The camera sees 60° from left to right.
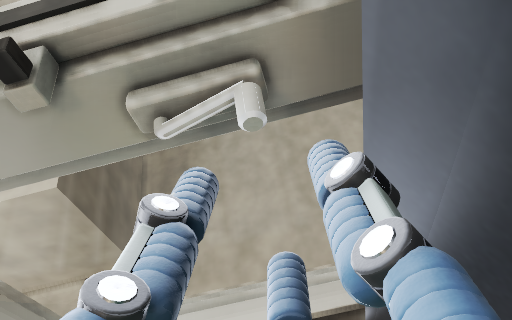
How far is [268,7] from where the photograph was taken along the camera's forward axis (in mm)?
275

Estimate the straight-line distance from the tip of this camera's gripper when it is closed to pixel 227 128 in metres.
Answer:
0.203

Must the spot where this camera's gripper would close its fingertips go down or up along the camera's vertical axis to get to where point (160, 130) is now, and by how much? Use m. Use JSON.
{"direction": "up", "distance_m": 0.041}

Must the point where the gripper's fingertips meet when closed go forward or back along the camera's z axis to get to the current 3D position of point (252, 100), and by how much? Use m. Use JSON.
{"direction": "forward", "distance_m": 0.076}

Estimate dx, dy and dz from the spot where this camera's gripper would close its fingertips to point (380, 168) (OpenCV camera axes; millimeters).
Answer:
(58, -18, 61)

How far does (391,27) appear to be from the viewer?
0.157 metres

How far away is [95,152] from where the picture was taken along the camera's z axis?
33.2 centimetres

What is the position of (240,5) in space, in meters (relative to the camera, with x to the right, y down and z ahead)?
(-0.010, -0.095, 0.274)

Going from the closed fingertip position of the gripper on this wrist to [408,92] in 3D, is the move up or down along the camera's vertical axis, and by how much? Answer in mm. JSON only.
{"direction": "up", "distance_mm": 49}

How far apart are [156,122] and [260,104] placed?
0.075 m

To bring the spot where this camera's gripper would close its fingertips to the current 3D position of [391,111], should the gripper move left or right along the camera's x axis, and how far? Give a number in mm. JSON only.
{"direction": "right", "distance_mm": 52}

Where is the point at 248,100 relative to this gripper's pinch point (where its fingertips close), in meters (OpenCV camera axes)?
(-0.010, -0.055, 0.076)

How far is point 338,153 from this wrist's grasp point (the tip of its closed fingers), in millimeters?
36

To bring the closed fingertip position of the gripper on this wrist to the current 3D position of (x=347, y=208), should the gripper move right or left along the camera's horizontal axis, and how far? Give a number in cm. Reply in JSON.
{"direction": "right", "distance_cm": 1.8}

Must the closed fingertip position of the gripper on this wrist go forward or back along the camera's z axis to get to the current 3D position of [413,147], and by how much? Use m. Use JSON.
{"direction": "forward", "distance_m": 0.027}

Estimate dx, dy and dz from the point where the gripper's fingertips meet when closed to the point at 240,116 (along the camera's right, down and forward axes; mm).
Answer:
(-14, -46, 73)

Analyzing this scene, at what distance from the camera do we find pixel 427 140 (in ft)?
0.597

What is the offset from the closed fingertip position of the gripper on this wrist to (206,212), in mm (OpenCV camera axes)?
(-22, -5, -18)
